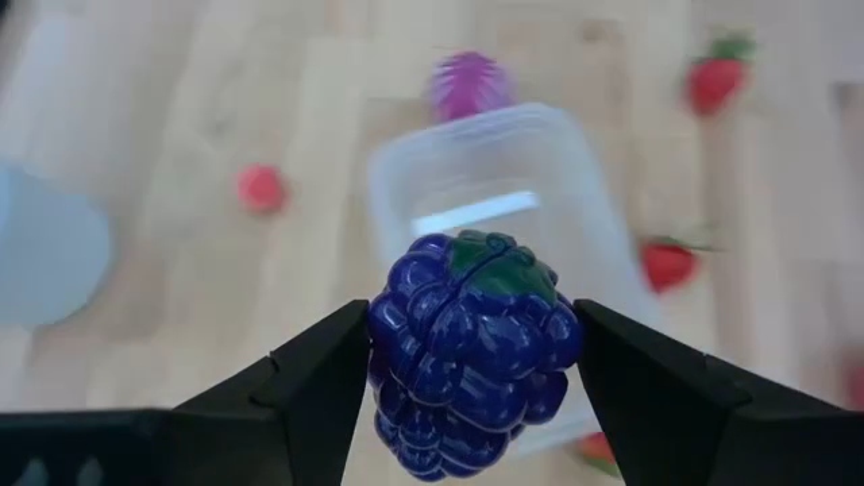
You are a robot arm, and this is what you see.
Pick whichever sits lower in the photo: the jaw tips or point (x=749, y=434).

Point (x=749, y=434).

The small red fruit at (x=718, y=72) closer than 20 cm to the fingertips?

No

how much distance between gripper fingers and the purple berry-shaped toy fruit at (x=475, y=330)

Roughly 2.7 cm.

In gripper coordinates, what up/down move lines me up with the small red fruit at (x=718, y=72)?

Up: 6.6 cm.

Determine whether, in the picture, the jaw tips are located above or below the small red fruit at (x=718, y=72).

Below.

